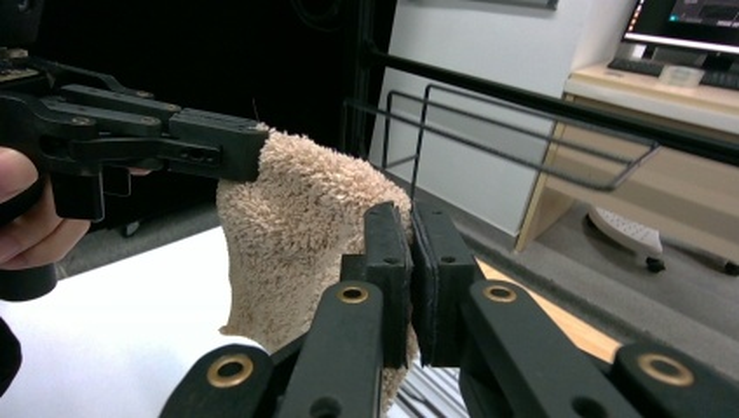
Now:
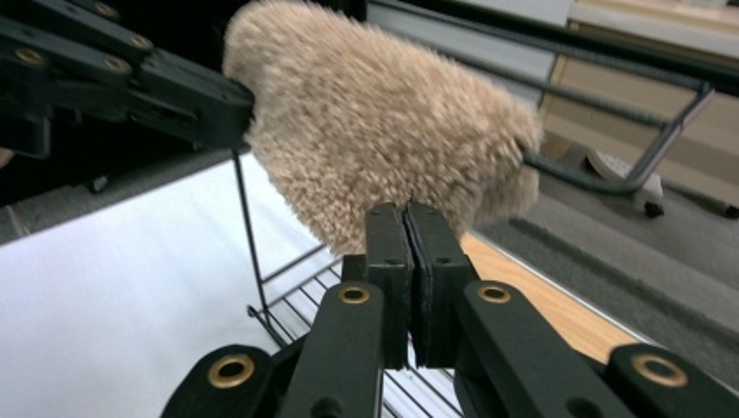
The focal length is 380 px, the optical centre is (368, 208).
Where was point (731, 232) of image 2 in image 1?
[732, 288]
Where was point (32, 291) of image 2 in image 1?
[139, 300]
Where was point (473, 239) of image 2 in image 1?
[495, 272]
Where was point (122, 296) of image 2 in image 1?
[211, 307]
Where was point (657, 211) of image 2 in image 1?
[659, 267]
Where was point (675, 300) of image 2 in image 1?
[684, 352]
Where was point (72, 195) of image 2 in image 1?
[105, 239]
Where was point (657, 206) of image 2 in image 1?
[659, 261]
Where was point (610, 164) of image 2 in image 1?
[611, 221]
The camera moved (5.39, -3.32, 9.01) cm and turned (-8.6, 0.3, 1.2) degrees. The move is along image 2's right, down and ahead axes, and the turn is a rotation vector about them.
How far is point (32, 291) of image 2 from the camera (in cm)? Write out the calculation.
In image 1: (139, 300)
Lens distortion: small
Corrected for the turn = (139, 300) rotated by (8.6, -0.3, -1.2) degrees = (143, 246)
Shift in x = 143 - 32 = 111 px
Pixels from centre = 143 - 368 = -225 px
Depth = (focal length × move right - pixels from centre × move ahead) / shift = (380 × 5.39 - (-225) × 9.01) / 111 = (2048.2 - (-2027.25)) / 111 = 4075.45 / 111 = 36.7 cm
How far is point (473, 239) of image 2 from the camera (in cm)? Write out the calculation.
In image 1: (495, 272)
Lens distortion: small
Corrected for the turn = (495, 272) rotated by (8.6, -0.3, -1.2) degrees = (492, 212)
Shift in y = 212 - 239 = -27 px
Pixels from centre = 212 - 208 = 4 px
Depth = (focal length × move down - pixels from centre × move ahead) / shift = (380 × (-3.32) - 4 × 9.01) / (-27) = (-1261.6 - 36.04) / (-27) = -1297.64 / (-27) = 48.1 cm
